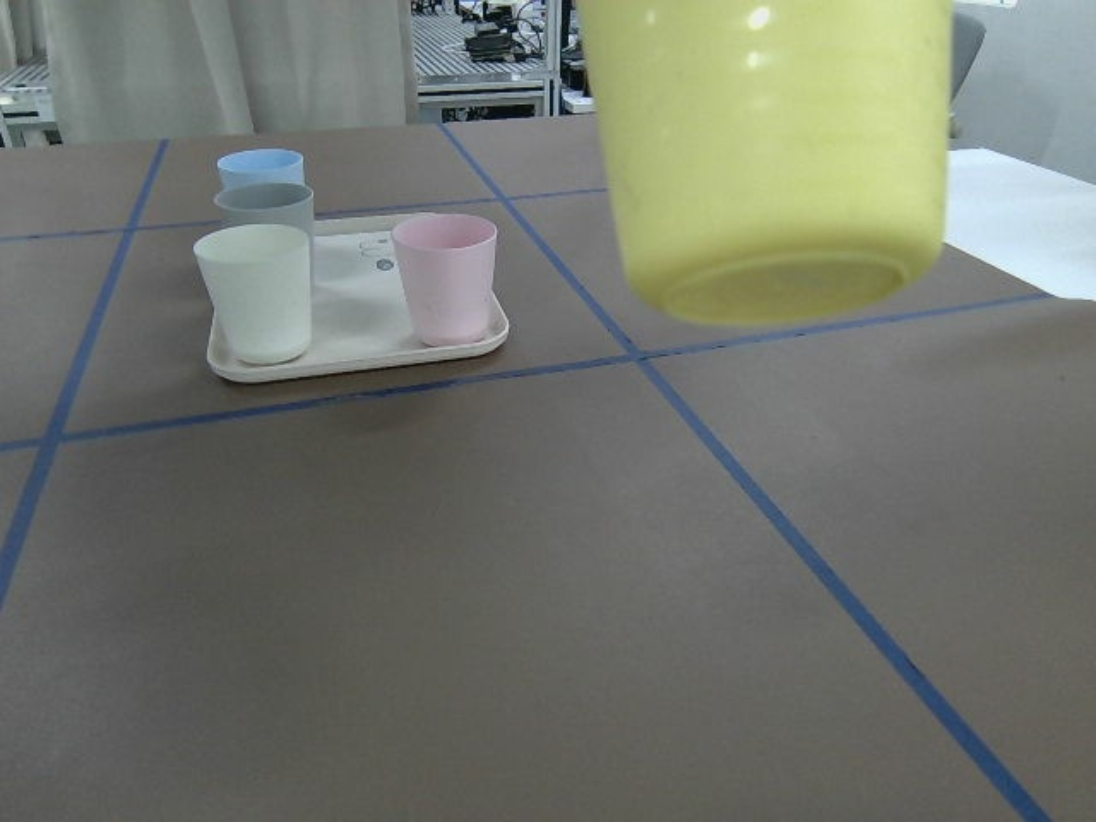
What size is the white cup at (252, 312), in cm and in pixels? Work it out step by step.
True size ~ 10.2 cm
Edge pixels: (251, 225), (254, 363)
Apparent size = sqrt((254 - 251)**2 + (363 - 225)**2) = 138 px
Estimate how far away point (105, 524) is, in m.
0.426
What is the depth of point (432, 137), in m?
1.156
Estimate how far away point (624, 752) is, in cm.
31.4
